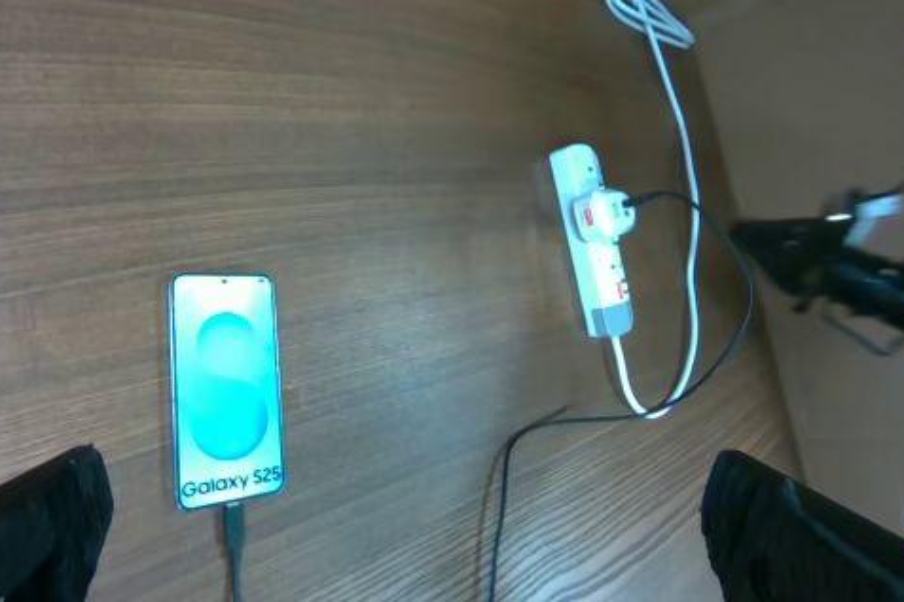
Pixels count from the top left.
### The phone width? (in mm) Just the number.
67

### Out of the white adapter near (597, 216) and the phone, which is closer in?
phone

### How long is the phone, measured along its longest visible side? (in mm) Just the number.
144

